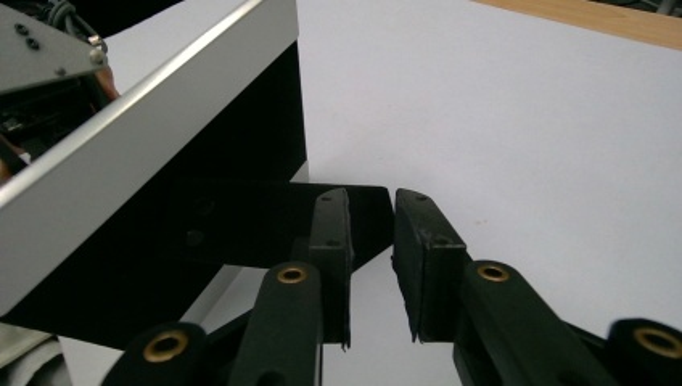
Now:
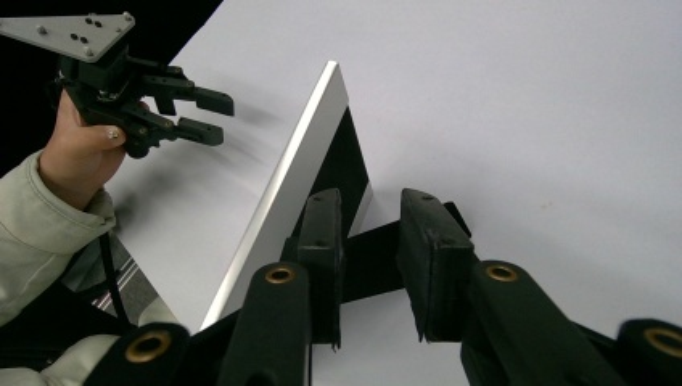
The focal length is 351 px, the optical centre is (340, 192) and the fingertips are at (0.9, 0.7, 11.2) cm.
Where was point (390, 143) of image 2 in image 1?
[338, 138]
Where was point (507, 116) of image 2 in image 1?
[459, 134]
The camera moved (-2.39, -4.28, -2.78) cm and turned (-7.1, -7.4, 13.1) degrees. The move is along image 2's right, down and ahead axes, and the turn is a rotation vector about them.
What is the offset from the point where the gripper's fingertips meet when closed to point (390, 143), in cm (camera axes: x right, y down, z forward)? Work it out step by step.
Match in image 1: (338, 138)
Lens distortion: small
With the camera's turn undone = (338, 138) rotated by (7.1, 7.4, -13.1) degrees = (366, 89)
Disparity in y = 89 - 143 = -54 px
Pixels from centre = 89 - 192 = -103 px
Depth = (focal length · move down - pixels from centre · move ahead) / disparity = (351 · (-4.28) - (-103) · (-2.78)) / (-54) = (-1502.28 - 286.34) / (-54) = -1788.62 / (-54) = 33.1 cm
Right of the camera = (x - centre x) · depth / focal length = (390 - 340) · 33.1 / 351 = 4.7 cm
Down from the camera = (y - centre y) · depth / focal length = (143 - 192) · 33.1 / 351 = -4.6 cm
From the fingertips = (right, down, depth) - fingertips = (4.7, -4.6, 33.1) - (0.9, 0.7, 11.2) = (3.8, -5.3, 21.9) cm
Between the fingers? no
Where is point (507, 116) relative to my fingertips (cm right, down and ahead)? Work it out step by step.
Match in image 1: (459, 134)
Lens distortion: small
With the camera's turn undone = (459, 134) rotated by (7.1, 7.4, -13.1) degrees = (494, 50)
Disparity in y = 50 - 116 = -66 px
Pixels from centre = 50 - 192 = -142 px
Depth = (focal length · move down - pixels from centre · move ahead) / disparity = (351 · (-4.28) - (-142) · (-2.78)) / (-66) = (-1502.28 - 394.76) / (-66) = -1897.04 / (-66) = 28.7 cm
Right of the camera = (x - centre x) · depth / focal length = (507 - 340) · 28.7 / 351 = 13.7 cm
Down from the camera = (y - centre y) · depth / focal length = (116 - 192) · 28.7 / 351 = -6.2 cm
From the fingertips = (right, down, depth) - fingertips = (13.7, -6.2, 28.7) - (0.9, 0.7, 11.2) = (12.8, -6.9, 17.5) cm
Between the fingers? no
